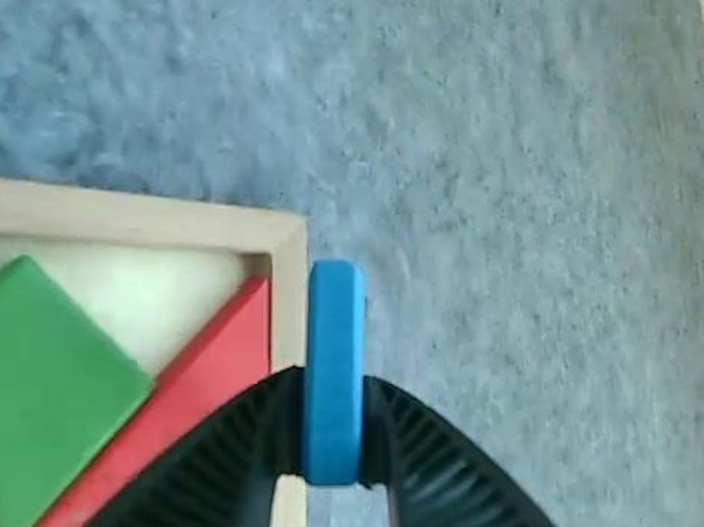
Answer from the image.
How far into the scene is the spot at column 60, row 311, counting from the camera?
12.5 cm
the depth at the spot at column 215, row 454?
9.7 cm
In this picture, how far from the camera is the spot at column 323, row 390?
10.7 cm
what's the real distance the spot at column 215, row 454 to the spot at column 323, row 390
1.9 cm
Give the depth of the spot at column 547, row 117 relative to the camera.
23.8 cm
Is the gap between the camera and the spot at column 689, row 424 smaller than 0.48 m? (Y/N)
Y
